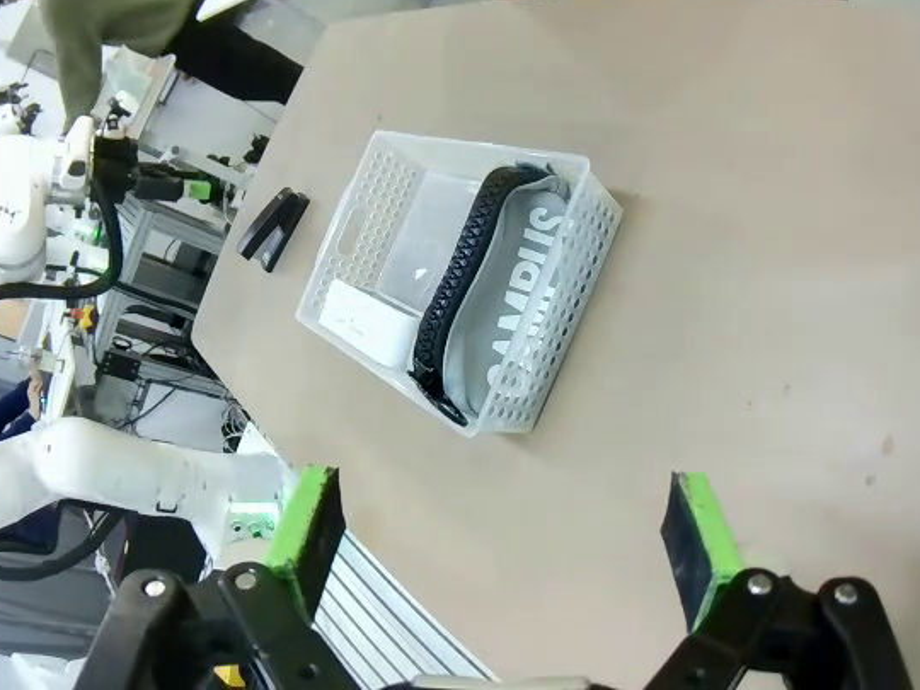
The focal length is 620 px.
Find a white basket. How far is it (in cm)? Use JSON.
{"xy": [406, 203], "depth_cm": 65.4}
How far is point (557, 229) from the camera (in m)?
0.421
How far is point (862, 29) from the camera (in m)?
0.367
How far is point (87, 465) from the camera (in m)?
0.676
